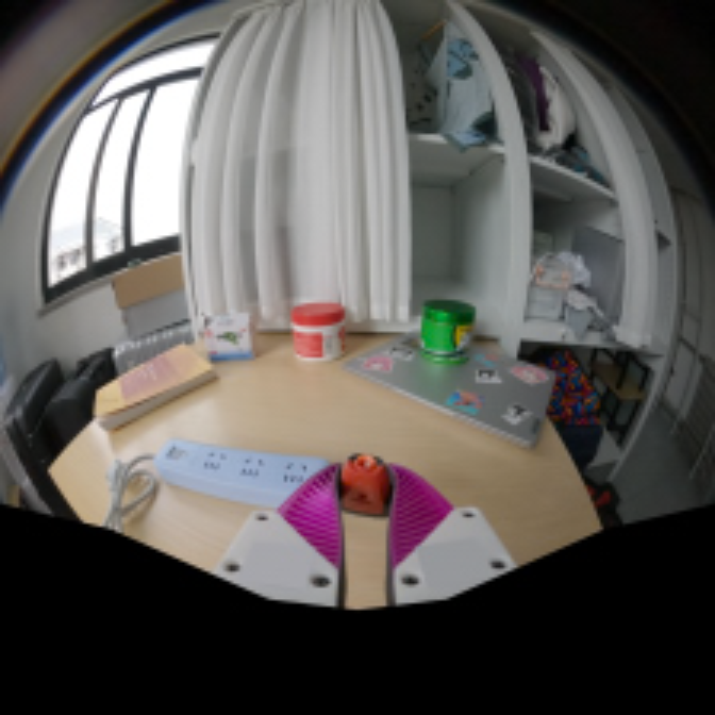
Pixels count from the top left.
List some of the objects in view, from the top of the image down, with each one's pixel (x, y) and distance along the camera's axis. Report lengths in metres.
cardboard box: [154, 279], 0.701 m
green jar: [445, 323], 0.416 m
red and white jar: [317, 330], 0.467 m
yellow book: [180, 368], 0.428 m
gray laptop: [493, 391], 0.355 m
colorful patterned bag: [572, 400], 0.599 m
blue power strip: [263, 480], 0.213 m

